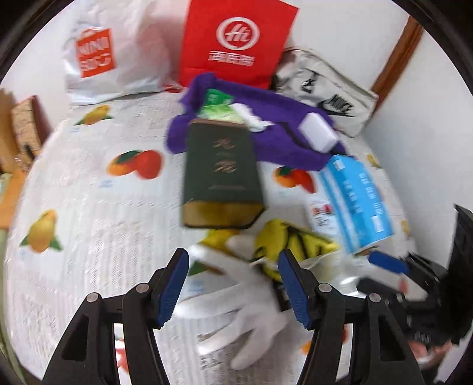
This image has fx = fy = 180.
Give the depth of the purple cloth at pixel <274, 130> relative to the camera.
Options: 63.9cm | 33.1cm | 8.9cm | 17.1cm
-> 33.1cm
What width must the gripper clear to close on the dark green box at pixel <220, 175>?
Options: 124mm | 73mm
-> 73mm
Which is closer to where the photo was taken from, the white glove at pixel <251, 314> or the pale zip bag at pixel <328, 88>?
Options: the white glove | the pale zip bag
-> the white glove
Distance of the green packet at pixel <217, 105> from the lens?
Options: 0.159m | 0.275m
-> 0.275m
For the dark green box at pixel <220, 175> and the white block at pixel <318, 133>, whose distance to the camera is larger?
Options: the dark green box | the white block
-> the white block
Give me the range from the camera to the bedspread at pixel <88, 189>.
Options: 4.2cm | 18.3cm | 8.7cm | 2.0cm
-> 18.3cm
